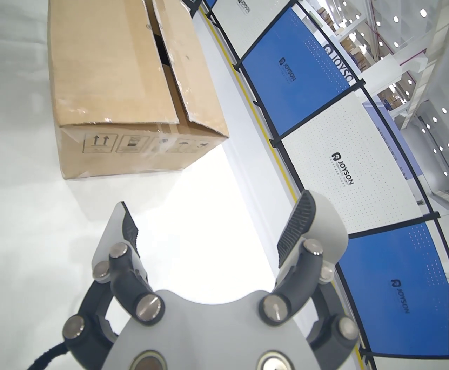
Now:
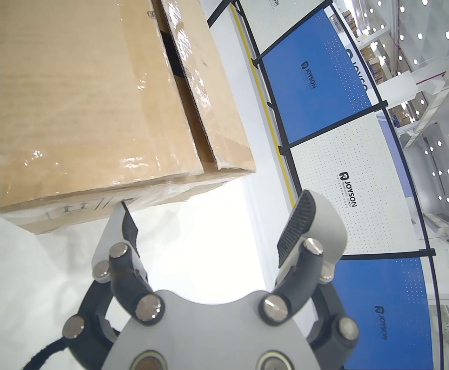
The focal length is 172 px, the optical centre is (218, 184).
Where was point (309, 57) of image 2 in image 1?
[285, 54]
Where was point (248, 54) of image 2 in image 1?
[229, 60]
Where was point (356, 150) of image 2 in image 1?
[344, 130]
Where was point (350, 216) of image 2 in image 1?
[350, 194]
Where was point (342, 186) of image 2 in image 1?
[337, 166]
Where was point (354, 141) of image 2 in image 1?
[339, 122]
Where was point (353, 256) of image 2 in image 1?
[357, 233]
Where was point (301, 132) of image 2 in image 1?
[289, 123]
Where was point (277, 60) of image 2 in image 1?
[256, 61]
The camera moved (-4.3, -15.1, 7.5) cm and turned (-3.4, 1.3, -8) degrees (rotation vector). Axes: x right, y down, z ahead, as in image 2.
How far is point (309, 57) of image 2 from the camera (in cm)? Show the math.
Match in image 1: (285, 54)
Lens distortion: too large to triangulate
Estimated depth ≈ 198.4 cm
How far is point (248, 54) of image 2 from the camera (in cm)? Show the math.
Match in image 1: (229, 60)
Lens distortion: too large to triangulate
Estimated depth ≈ 245.2 cm
